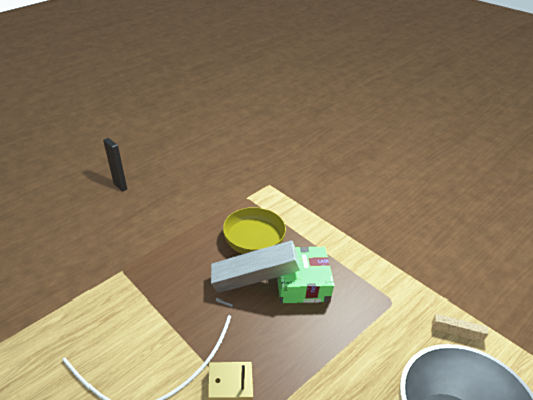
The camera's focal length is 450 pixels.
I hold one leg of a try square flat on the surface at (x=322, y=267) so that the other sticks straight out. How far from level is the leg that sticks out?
About 90°
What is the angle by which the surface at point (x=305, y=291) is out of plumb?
About 1°
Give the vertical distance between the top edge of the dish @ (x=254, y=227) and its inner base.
About 26 mm
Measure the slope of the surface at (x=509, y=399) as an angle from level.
About 68°
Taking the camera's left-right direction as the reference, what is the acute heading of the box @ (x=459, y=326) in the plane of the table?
About 16°
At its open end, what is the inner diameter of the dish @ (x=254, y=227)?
About 125 mm
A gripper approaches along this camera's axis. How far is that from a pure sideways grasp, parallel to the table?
About 40°
